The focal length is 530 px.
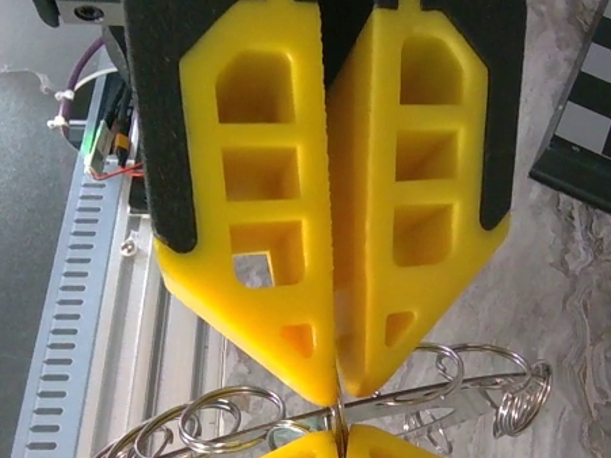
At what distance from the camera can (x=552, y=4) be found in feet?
1.812

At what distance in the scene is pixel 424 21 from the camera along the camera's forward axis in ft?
0.258

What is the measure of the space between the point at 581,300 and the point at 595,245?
2.05 inches

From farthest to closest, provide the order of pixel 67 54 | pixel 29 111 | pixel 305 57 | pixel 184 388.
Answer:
1. pixel 67 54
2. pixel 29 111
3. pixel 184 388
4. pixel 305 57

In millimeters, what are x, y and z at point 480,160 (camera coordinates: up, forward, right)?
(11, 84, 28)

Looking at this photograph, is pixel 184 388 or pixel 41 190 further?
pixel 41 190

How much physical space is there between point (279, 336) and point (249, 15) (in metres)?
0.046

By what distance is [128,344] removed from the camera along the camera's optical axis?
37.4 centimetres

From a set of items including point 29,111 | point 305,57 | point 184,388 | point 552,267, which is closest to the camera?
point 305,57

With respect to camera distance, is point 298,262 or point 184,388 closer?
point 298,262

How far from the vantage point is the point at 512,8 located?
0.082m

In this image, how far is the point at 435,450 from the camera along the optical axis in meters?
0.342

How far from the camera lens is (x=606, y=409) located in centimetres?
35.7

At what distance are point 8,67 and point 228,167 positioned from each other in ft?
1.630

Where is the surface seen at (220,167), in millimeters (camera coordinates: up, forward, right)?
(8, 75, -12)

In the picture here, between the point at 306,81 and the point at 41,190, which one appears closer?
the point at 306,81

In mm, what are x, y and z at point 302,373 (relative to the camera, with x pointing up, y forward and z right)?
(-23, 83, 0)

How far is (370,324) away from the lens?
8.4 centimetres

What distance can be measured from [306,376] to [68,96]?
451 mm

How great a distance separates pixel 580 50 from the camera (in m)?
0.521

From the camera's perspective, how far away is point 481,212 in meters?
0.085

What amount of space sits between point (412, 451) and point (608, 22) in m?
0.534
